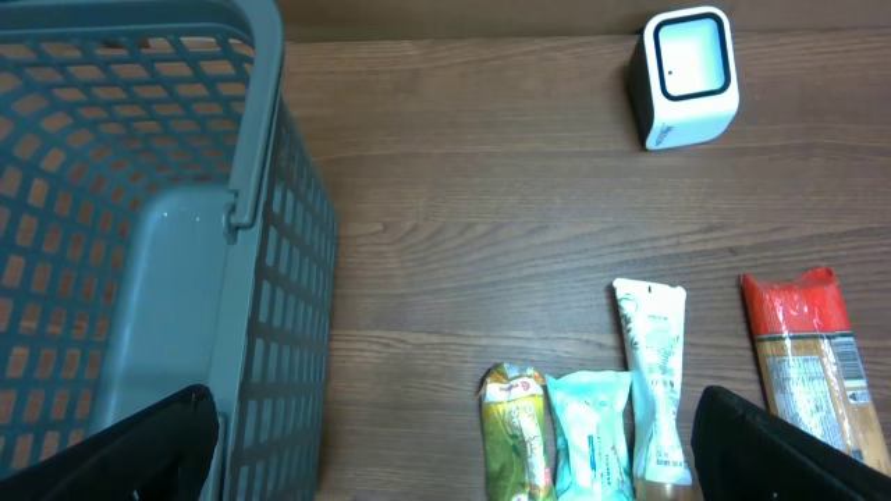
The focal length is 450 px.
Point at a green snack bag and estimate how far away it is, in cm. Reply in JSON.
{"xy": [511, 391], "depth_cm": 42.0}
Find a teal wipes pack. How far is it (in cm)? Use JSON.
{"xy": [589, 394], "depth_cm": 42.8}
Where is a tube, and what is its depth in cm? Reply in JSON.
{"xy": [650, 301], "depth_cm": 45.3}
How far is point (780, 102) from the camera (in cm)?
52.8
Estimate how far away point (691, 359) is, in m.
0.457
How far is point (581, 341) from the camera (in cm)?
46.9
